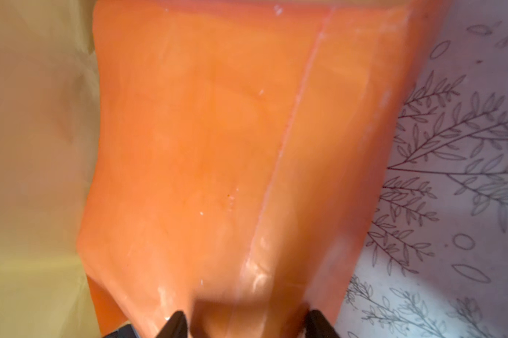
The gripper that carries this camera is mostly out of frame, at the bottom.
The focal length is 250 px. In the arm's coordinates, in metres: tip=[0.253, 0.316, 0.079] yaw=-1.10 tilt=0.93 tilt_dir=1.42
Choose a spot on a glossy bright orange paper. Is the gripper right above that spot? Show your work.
Glossy bright orange paper: pixel (252, 95)
Going straight down, the gripper lands at: (244, 326)
Gap right in the picture ≈ 0.021 m
Gap up in the picture ≈ 0.075 m
Picture right, in the arm's axes = (cos(yaw), sin(yaw)) = (cos(-1.10), sin(-1.10)) = (0.454, -0.891)
Picture up, in the arm's axes = (-sin(yaw), cos(yaw)) = (0.891, 0.454)
Move = gap right × picture right + gap up × picture up = 0.021 × (0.454, -0.891) + 0.075 × (0.891, 0.454) = (0.076, 0.015) m
New position = tip + move = (0.253, 0.316) + (0.076, 0.015) = (0.329, 0.331) m
Length of the move = √(0.076² + 0.015²) = 0.077 m
Lined up (within 0.02 m)? 0.077 ≥ 0.02, so no
